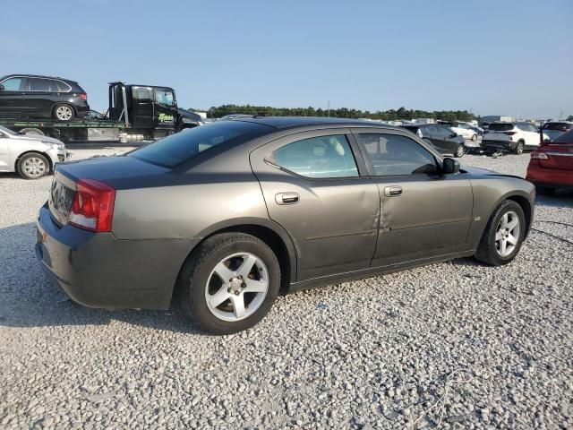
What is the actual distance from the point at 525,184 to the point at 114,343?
13.7 ft

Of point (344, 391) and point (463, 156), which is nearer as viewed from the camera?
point (344, 391)

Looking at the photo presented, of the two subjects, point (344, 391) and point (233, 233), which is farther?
point (233, 233)

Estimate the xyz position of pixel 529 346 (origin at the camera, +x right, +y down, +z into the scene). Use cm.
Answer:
(163, 88, 294)

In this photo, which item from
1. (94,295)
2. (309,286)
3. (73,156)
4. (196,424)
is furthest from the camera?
(73,156)

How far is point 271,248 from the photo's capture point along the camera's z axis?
3154 millimetres

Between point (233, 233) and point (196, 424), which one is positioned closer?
point (196, 424)

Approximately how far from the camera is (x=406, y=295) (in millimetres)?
3703

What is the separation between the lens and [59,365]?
8.46ft

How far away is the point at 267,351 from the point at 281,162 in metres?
1.30

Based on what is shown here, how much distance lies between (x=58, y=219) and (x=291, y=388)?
5.99 feet

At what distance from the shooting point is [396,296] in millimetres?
3654

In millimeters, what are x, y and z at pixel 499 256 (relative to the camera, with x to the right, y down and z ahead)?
(2142, 419, 4406)

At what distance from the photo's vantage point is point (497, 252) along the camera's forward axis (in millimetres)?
4391

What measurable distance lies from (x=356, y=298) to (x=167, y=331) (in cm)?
152

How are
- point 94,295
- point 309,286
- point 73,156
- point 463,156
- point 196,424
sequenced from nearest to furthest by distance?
point 196,424 → point 94,295 → point 309,286 → point 73,156 → point 463,156

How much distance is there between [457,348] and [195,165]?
83.1 inches

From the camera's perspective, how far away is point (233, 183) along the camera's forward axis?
287 cm

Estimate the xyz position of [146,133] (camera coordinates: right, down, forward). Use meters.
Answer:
(-5.72, -3.35, 17.86)

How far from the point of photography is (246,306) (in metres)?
3.06

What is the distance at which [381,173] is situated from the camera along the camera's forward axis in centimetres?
358

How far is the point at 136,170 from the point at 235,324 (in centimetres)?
123

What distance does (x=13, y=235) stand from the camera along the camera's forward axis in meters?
4.94
